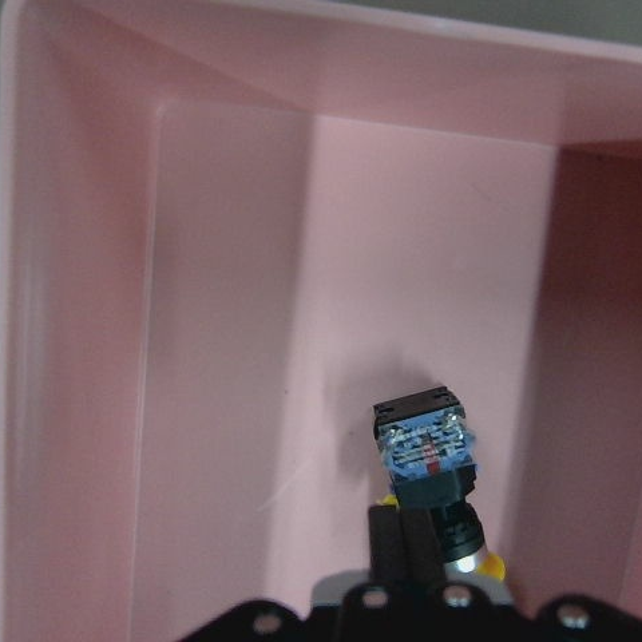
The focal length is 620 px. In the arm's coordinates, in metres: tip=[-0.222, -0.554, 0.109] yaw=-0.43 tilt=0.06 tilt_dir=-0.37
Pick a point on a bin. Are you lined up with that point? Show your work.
Bin: pixel (285, 214)
Where the gripper would land: (367, 437)
Gap right in the image ≈ -0.030 m
Gap up in the image ≈ 0.093 m
Image right, in the arm's axes = (cos(yaw), sin(yaw)) = (cos(-0.43), sin(-0.43)) = (0.909, -0.417)
Image up, in the arm's axes = (-sin(yaw), cos(yaw)) = (0.417, 0.909)
Move = gap right * image right + gap up * image up = -0.030 * (0.909, -0.417) + 0.093 * (0.417, 0.909) = (0.012, 0.097) m
Target = tip + move = (-0.222, -0.554) + (0.012, 0.097) = (-0.210, -0.457) m
Length of the move = sqrt(0.012^2 + 0.097^2) = 0.098 m
Lined up (within 0.02 m)? 0.098 >= 0.02, so no
